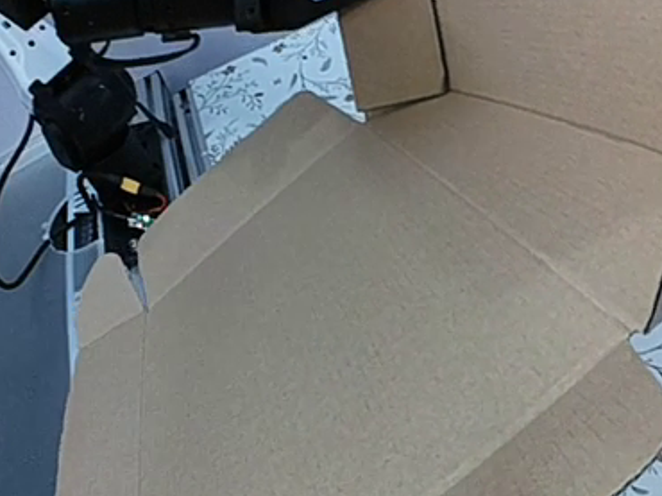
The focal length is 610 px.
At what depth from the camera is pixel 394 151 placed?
31.0cm

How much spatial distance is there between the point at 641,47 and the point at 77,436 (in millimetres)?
308

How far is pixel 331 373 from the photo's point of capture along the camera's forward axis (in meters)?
0.21

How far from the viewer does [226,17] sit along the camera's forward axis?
317 millimetres

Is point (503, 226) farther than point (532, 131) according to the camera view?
No

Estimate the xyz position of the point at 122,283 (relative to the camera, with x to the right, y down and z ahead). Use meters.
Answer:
(-0.139, 0.025, 0.392)

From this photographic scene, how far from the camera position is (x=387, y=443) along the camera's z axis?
0.545 feet

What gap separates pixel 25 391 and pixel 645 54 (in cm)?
50.2

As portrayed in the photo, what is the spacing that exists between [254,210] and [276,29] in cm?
10.3

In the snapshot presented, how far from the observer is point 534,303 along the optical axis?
17.0 centimetres

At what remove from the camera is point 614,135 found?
0.696 feet

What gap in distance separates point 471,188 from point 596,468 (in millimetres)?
146

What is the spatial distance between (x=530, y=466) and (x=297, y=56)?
0.60 m

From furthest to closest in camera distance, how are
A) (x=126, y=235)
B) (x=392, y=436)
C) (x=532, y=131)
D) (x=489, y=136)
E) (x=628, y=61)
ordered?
1. (x=126, y=235)
2. (x=489, y=136)
3. (x=532, y=131)
4. (x=628, y=61)
5. (x=392, y=436)

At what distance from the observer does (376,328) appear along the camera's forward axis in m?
0.21

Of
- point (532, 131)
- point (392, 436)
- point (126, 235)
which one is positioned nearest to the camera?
point (392, 436)

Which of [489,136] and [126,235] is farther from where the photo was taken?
[126,235]

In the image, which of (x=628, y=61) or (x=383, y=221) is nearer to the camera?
(x=628, y=61)

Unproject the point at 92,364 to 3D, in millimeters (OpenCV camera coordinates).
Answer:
(-142, 69, 339)

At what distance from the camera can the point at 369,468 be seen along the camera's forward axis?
0.16 m

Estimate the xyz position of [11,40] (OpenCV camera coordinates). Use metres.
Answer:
(-0.271, -0.167, 0.443)

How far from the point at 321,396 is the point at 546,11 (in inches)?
6.92

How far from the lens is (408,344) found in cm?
19.2
